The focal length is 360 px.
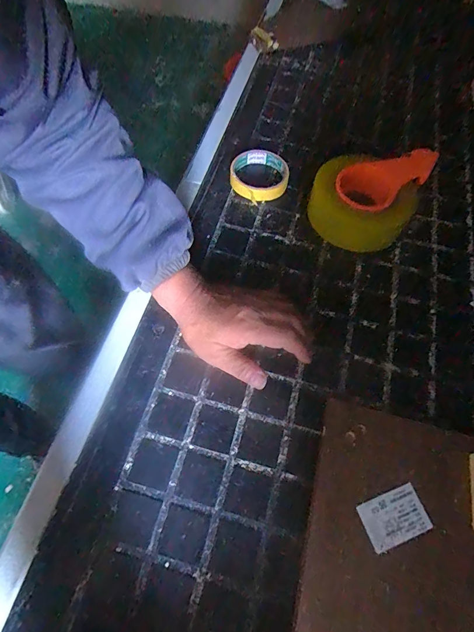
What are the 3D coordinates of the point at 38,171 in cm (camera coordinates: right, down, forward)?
(-18.1, -13.2, 32.4)

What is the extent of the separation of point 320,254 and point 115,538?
405 millimetres

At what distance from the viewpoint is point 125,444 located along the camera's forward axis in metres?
0.371

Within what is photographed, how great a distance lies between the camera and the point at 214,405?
0.393 meters

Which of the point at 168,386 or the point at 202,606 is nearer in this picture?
the point at 202,606

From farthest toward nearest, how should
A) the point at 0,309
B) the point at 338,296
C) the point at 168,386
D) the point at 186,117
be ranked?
the point at 186,117, the point at 0,309, the point at 338,296, the point at 168,386

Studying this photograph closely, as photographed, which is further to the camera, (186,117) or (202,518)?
(186,117)

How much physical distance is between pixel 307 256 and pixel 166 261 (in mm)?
215

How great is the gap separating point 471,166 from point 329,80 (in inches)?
15.65

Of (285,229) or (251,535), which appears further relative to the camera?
(285,229)

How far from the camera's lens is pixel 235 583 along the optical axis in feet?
1.043

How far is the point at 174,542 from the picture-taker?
33.4cm

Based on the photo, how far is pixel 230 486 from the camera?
0.357m

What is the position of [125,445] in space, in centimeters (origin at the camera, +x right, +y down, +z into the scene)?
(-11.7, 13.5, 37.1)

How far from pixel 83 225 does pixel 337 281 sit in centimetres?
31.6

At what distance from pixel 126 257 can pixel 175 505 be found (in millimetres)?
250

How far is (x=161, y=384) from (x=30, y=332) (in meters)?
0.309

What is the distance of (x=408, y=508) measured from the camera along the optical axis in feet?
1.099

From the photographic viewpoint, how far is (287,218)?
521mm

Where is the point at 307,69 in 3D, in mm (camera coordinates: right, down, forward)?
(141, -490, 708)

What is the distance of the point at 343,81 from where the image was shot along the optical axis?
0.700 meters

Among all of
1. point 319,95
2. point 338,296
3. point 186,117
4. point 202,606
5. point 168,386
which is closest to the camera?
point 202,606

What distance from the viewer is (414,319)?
45.8cm
